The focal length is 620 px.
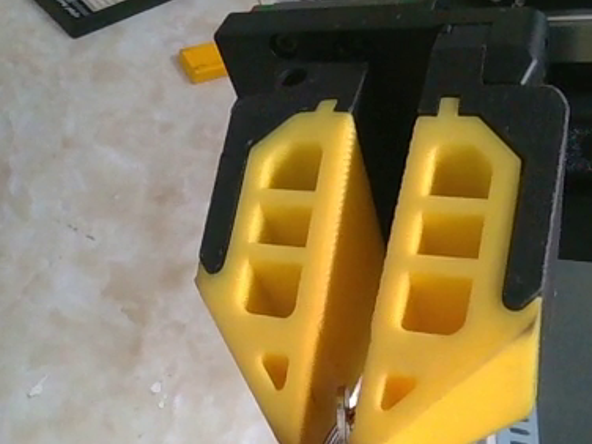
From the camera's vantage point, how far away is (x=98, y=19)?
555mm

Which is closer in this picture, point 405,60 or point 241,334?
point 241,334

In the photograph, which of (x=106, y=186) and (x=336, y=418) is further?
(x=106, y=186)

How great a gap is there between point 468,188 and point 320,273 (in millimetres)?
31

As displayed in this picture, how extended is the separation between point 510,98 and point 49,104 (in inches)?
18.36

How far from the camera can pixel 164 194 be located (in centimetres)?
49.4

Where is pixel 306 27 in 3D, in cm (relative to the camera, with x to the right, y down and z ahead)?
(0.2, -4.1, 13.3)

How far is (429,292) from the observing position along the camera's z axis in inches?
4.02

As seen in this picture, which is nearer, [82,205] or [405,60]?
[405,60]

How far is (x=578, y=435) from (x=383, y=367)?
0.48m

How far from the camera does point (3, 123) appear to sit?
485 mm

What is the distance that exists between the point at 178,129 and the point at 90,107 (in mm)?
71

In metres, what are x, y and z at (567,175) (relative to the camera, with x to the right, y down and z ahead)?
(0.063, -0.011, 0.140)

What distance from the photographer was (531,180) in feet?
0.33

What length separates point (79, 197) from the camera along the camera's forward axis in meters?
0.47

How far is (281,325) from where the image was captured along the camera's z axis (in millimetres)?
106

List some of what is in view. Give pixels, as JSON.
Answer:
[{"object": "small silvery key", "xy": [345, 425]}]

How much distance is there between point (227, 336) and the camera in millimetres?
109
